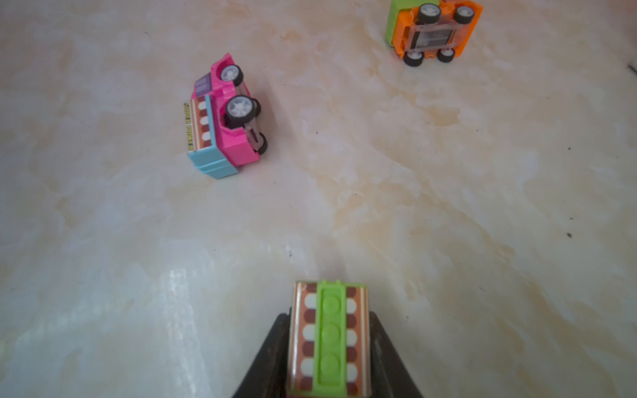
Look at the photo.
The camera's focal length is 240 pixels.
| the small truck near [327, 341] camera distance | 2.8 inches |
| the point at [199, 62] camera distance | 6.1 inches |
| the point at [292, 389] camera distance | 2.5 inches |
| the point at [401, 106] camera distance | 5.7 inches |
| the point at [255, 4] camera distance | 6.9 inches |
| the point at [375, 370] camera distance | 2.6 inches |
